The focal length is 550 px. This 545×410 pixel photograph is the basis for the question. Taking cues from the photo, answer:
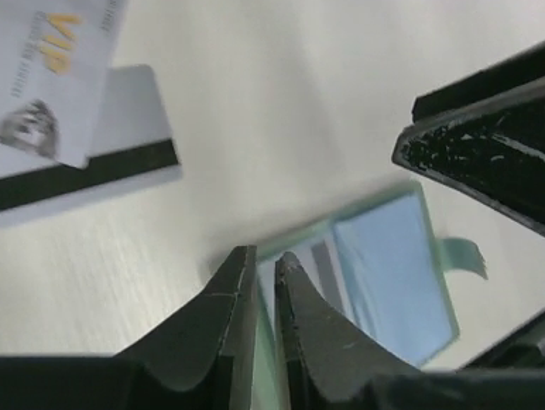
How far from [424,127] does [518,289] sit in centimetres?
26.3

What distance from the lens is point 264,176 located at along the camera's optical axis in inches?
10.99

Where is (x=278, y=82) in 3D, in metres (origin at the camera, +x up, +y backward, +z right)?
(0.065, -0.291, 0.003)

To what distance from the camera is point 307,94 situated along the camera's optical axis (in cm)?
30.3

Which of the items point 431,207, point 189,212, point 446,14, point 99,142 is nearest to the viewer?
point 99,142

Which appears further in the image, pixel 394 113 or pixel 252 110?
pixel 394 113

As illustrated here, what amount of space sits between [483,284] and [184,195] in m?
0.23

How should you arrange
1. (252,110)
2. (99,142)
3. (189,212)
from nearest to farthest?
(99,142)
(189,212)
(252,110)

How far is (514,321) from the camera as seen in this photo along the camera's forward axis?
40.1 cm

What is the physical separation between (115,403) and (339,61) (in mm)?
305

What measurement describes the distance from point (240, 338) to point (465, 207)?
317 mm

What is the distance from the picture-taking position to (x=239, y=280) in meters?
0.12

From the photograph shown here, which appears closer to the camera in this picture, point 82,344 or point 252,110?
point 82,344

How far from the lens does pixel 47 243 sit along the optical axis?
0.696ft

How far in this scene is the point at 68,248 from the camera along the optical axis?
217mm

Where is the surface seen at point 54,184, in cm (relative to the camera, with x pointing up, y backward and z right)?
(0.8, -21.6, -8.6)

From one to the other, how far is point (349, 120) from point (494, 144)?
14.0 cm

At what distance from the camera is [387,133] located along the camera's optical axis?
1.113ft

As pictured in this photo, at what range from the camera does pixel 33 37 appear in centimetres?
21.6

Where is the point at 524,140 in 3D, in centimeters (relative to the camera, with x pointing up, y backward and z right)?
(2.1, -18.1, 8.3)

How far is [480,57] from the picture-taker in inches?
16.27

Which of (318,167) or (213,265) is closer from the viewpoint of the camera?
(213,265)

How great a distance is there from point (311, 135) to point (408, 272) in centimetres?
10.0
